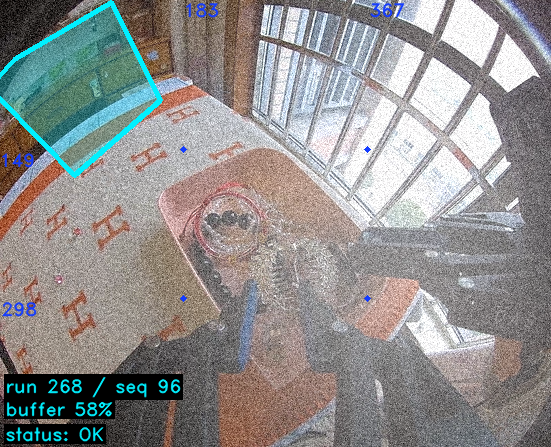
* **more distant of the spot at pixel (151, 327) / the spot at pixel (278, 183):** the spot at pixel (278, 183)
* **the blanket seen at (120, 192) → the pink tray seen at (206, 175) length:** 131 mm
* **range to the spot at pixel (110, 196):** 205 mm
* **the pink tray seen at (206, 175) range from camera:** 184 mm
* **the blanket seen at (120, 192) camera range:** 209 mm
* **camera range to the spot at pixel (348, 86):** 445 mm
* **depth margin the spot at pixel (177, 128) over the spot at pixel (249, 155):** 72 mm
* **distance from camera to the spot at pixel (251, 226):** 185 mm
